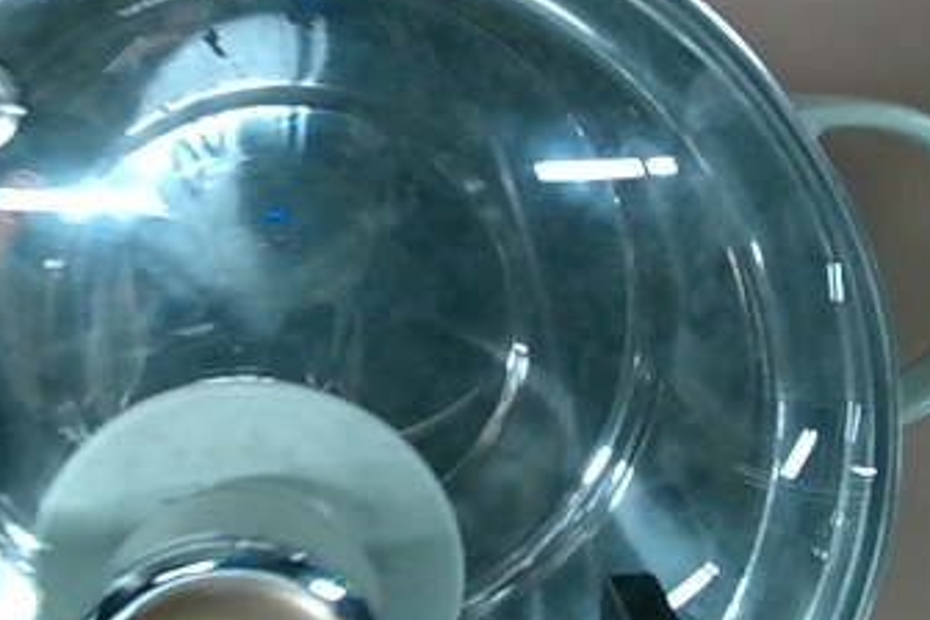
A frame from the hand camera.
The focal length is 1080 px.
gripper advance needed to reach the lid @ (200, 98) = 0.04 meters
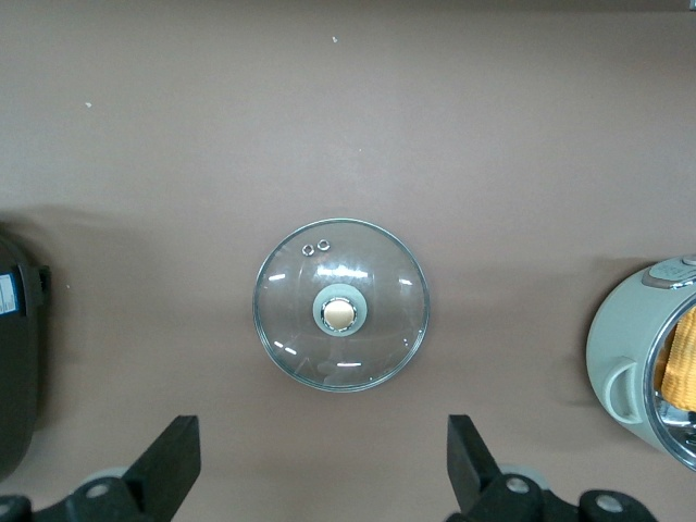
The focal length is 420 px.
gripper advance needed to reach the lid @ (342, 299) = 0.37 meters
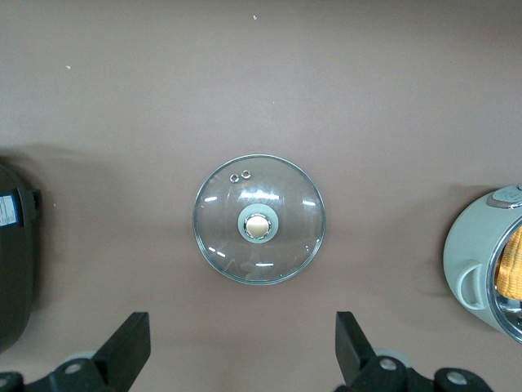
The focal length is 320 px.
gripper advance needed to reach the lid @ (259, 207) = 0.38 meters
